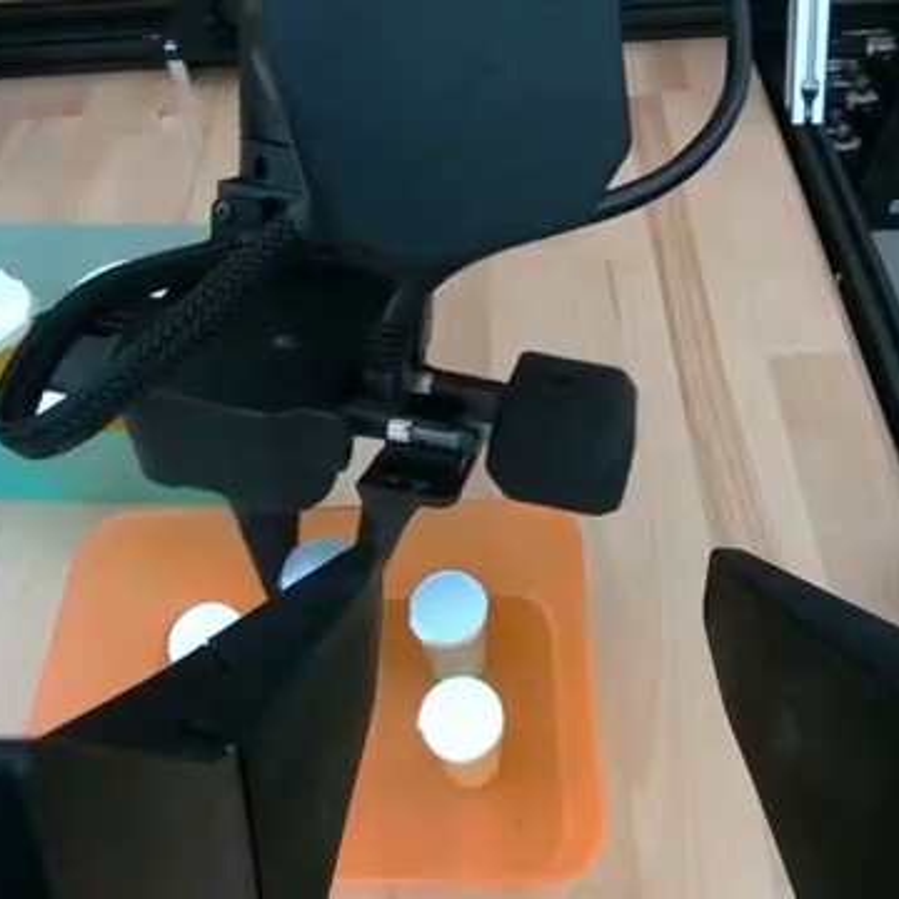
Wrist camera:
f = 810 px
Input: What's the remaining forward stroke to the orange bin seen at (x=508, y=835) (centimetres)? Digits only.
Output: 13.6
